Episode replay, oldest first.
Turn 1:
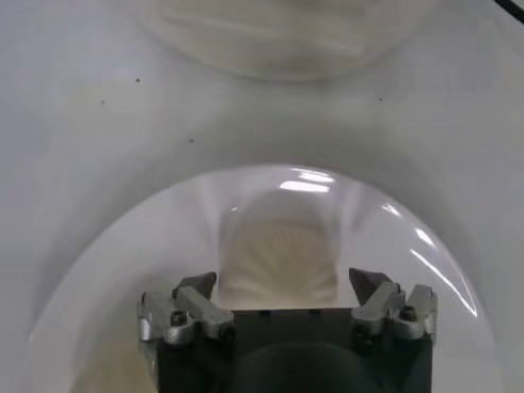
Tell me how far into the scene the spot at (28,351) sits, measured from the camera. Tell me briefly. About 8.5 inches from the camera.
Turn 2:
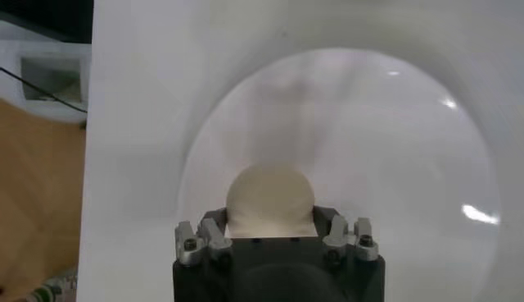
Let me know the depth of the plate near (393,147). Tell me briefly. Its depth is about 11.3 inches.
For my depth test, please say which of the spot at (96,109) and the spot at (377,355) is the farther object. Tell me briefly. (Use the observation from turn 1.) It's the spot at (96,109).
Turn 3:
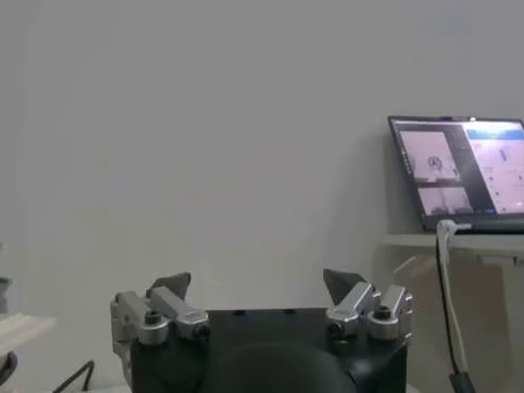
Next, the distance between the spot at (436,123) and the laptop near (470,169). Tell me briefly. Looks like 4.7 inches.
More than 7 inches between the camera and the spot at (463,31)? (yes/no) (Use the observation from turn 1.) Yes.
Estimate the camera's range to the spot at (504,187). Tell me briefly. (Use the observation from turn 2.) The depth is 11.7 inches.
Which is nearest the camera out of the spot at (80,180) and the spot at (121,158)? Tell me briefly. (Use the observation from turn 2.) the spot at (121,158)
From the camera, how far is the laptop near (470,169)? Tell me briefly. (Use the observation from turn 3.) Its depth is about 29.2 inches.
